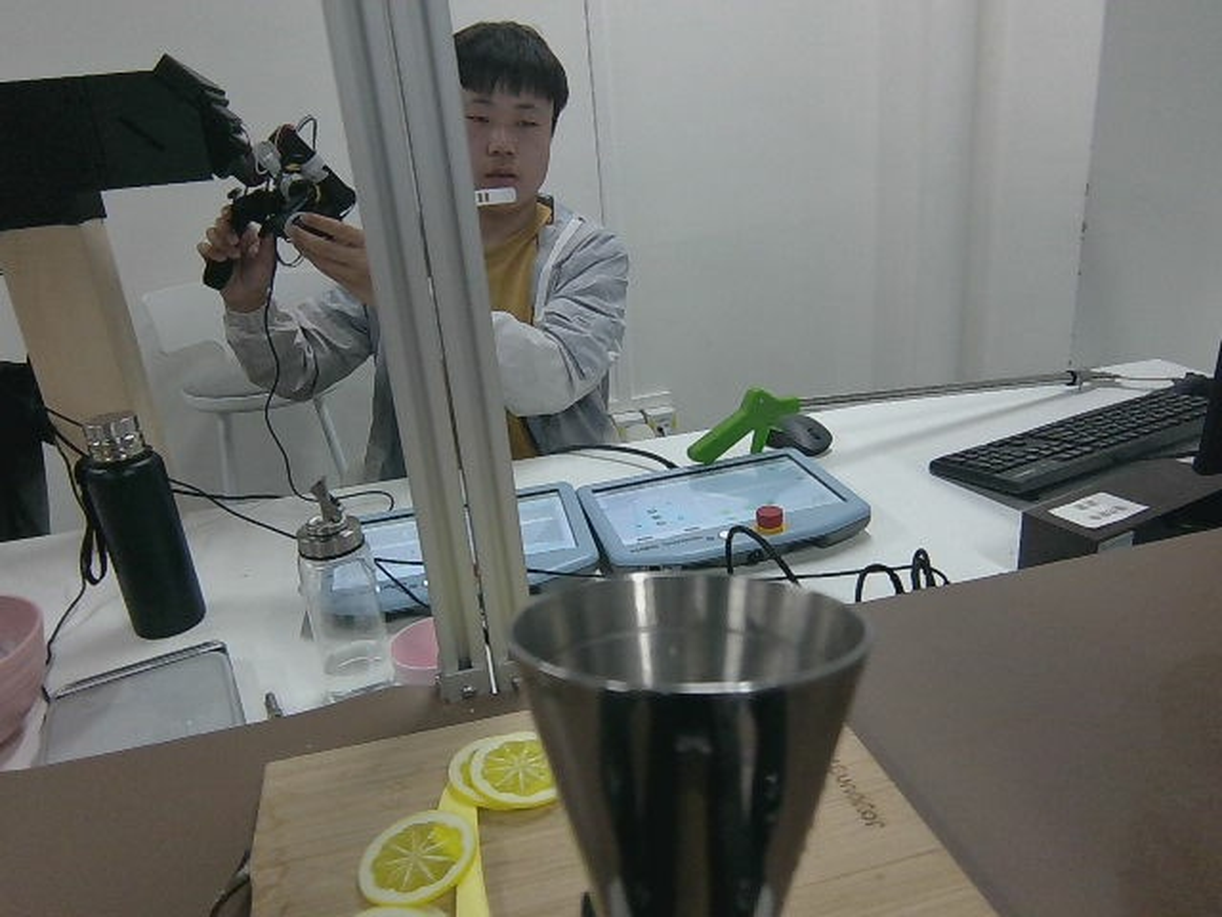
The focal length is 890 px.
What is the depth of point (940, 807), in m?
0.465
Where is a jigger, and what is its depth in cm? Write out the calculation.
Location: (690, 698)
Endpoints: (545, 745), (835, 745)
Size in pixels = 835 - 545 = 290 px
Physical size ≈ 4.9 cm
Distance from the camera = focal length * physical size / size in pixels = 890 * 4.9 / 290 = 15.0 cm
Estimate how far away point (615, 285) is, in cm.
136.3
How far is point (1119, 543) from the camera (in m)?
0.806
